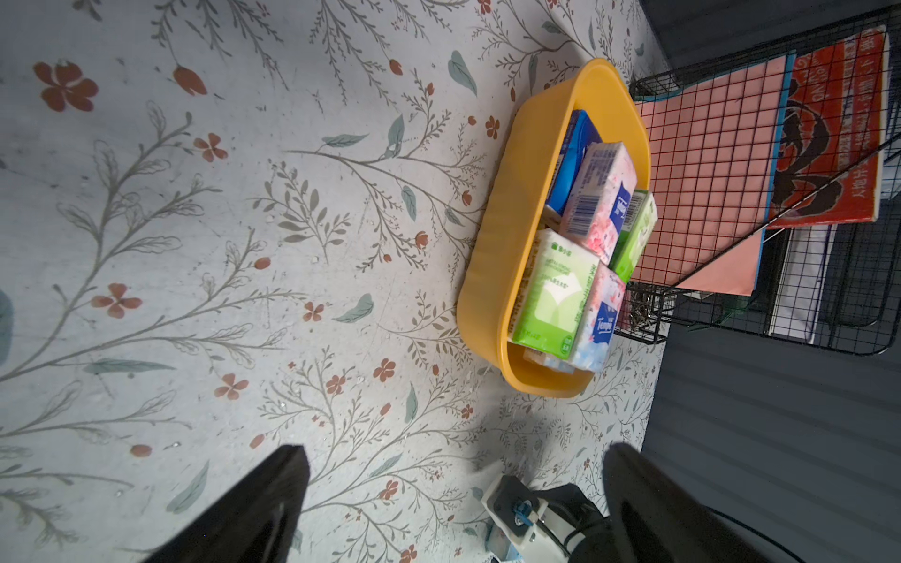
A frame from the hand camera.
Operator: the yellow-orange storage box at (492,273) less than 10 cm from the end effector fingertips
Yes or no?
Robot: No.
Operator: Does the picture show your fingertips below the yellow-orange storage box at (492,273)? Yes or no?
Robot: Yes.
